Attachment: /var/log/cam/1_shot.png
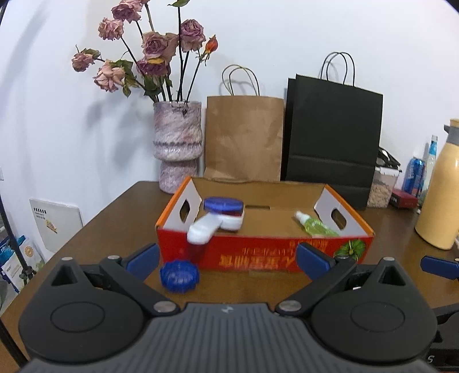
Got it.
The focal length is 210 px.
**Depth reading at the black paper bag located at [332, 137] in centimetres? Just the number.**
46.6

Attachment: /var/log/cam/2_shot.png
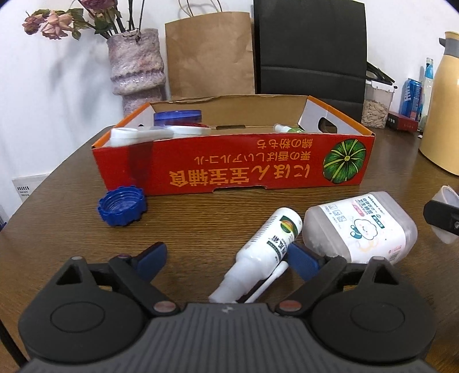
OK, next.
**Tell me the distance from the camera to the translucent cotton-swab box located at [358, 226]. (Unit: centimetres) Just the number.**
13.0

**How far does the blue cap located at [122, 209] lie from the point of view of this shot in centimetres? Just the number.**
20.3

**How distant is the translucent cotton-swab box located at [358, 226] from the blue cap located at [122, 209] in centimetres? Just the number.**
21.5

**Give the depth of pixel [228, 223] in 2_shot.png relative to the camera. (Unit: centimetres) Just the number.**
20.0

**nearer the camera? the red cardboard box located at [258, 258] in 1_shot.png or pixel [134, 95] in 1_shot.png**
red cardboard box located at [258, 258] in 1_shot.png

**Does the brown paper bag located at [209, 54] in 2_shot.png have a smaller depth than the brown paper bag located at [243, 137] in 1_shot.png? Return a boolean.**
True

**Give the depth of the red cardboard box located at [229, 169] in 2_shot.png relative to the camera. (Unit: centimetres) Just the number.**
22.1

